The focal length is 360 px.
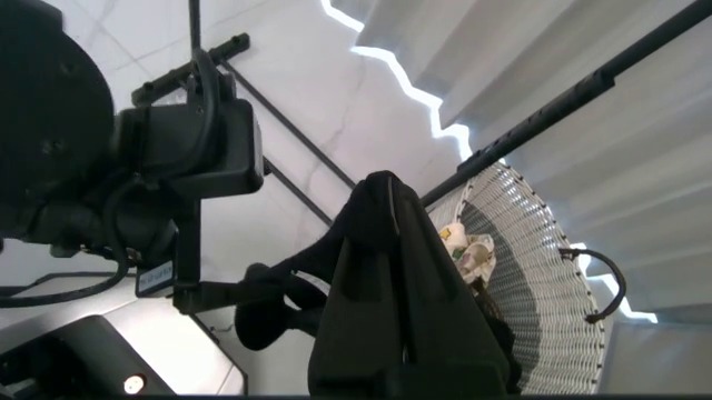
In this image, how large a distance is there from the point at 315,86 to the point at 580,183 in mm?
958

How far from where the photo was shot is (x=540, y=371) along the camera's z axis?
74.2cm

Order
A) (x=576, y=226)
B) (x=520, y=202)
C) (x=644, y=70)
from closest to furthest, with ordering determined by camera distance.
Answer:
(x=520, y=202) < (x=644, y=70) < (x=576, y=226)

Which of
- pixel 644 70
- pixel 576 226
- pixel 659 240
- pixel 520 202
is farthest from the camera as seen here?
pixel 576 226

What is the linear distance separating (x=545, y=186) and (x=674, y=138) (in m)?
0.41

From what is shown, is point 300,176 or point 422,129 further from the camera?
point 422,129

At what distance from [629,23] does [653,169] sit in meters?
0.43

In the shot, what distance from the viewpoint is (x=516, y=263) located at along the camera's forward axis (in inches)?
33.27

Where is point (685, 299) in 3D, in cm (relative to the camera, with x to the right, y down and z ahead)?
(113.2, 34.4, 121.9)

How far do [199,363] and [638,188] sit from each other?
127.2cm

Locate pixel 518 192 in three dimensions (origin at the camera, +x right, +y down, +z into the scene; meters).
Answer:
(0.355, -0.014, 0.778)

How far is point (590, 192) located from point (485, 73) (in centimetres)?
54.1

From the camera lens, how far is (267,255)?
37.62 inches

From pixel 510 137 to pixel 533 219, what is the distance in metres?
0.28

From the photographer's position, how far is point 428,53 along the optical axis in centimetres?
127.3

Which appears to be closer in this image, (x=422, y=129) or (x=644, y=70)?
(x=644, y=70)

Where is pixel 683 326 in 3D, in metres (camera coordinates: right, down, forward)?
(1.093, 0.423, 1.185)

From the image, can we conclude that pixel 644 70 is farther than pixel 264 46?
No

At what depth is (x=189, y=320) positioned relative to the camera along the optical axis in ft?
2.03

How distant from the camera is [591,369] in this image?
2.140 feet

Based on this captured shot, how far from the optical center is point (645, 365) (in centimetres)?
116.9

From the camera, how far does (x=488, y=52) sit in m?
1.13

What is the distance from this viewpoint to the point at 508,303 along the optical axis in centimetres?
88.4
